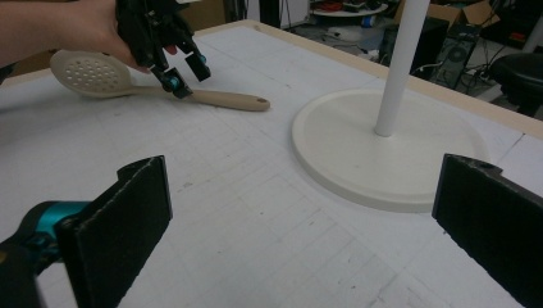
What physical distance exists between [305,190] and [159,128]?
0.674 ft

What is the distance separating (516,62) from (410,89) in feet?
2.777

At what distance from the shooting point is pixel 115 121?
0.369 meters

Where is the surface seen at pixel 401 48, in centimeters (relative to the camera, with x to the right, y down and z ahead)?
(11.9, -9.6, 25.2)

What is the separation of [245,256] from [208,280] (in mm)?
32

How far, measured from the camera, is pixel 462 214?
82 millimetres

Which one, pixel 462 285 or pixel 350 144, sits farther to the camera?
pixel 350 144

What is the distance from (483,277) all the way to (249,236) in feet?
0.561

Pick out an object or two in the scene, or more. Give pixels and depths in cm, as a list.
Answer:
- beige slotted spoon (90, 73): 39.2 cm

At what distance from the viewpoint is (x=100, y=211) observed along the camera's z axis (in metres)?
0.060

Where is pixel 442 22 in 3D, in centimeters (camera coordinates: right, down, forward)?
(97.3, -74.3, 156.8)

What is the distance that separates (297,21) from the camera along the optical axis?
8.377 ft

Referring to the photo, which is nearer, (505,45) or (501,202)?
(501,202)

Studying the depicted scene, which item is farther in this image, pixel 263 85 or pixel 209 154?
pixel 263 85

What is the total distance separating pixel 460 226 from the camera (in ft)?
0.274

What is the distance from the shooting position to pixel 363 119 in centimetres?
33.2

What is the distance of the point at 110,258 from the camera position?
0.062 meters

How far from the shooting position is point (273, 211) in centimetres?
24.6
